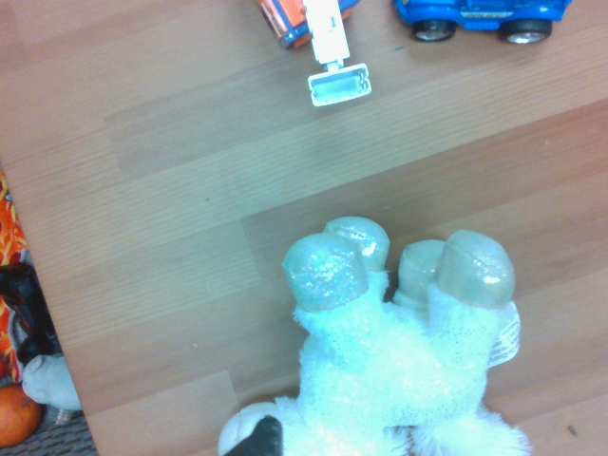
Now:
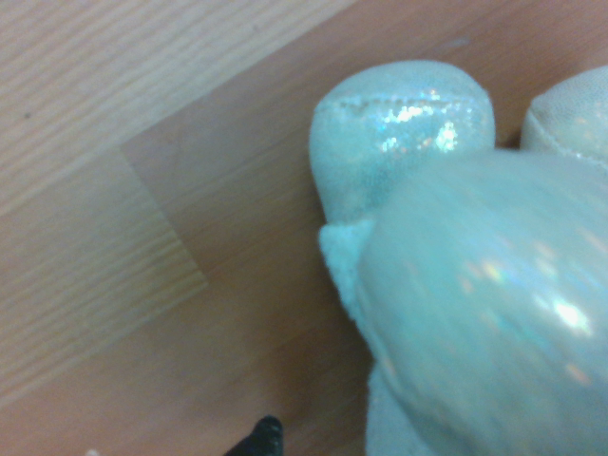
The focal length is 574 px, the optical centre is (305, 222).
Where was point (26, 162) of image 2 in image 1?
[202, 217]
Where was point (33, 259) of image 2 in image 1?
[194, 256]
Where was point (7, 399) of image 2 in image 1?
[167, 312]
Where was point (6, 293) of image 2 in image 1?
[180, 267]
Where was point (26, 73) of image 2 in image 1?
[212, 183]
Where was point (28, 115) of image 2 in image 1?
[208, 199]
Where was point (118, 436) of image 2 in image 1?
[207, 340]
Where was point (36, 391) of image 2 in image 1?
[180, 312]
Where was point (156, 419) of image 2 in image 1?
[225, 336]
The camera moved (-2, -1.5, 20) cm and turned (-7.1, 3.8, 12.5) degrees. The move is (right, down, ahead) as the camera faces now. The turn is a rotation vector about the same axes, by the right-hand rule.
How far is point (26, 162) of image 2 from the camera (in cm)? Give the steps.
Same point in image 1: (202, 217)
Lens distortion: small
Corrected for the turn = (202, 217) rotated by (7.1, -3.8, -12.5) degrees = (155, 173)
Parallax in x = 155 − 26 = 129 px
Pixels from centre = 155 − 305 = -150 px
Depth = (focal length × move right − pixels from centre × move ahead) / parallax = (574 × (-2) − (-150) × 20) / 129 = (-1148 − (-3000)) / 129 = 1852 / 129 = 14.4 cm
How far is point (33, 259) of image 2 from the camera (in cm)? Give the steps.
Same point in image 1: (194, 256)
Lens distortion: small
Corrected for the turn = (194, 256) rotated by (7.1, -3.8, -12.5) degrees = (157, 213)
Parallax in x = 157 − 33 = 124 px
Pixels from centre = 157 − 305 = -148 px
Depth = (focal length × move right − pixels from centre × move ahead) / parallax = (574 × (-2) − (-148) × 20) / 124 = (-1148 − (-2960)) / 124 = 1812 / 124 = 14.6 cm
